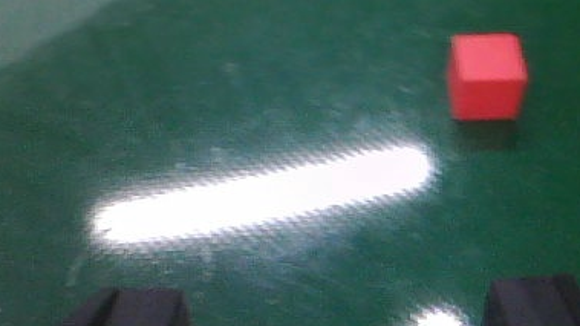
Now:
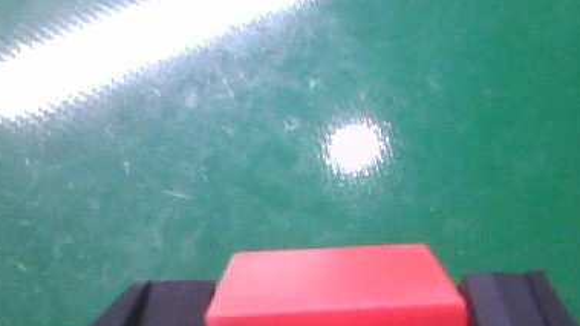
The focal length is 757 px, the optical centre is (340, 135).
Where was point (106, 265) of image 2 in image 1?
[273, 245]
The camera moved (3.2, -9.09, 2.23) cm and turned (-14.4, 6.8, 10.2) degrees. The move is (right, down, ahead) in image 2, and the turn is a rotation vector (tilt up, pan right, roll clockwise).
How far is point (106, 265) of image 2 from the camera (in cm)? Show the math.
Same point in image 1: (273, 245)
Lens distortion: small
Corrected for the turn = (273, 245) rotated by (14.4, -6.8, -10.2) degrees = (186, 73)
Parallax in y = 73 - 265 = -192 px
Pixels from centre = 73 - 135 = -62 px
Depth = (focal length * move down - pixels from centre * move ahead) / parallax = (757 * (-9.09) - (-62) * 2.23) / (-192) = (-6881.13 - (-138.26)) / (-192) = -6742.87 / (-192) = 35.1 cm
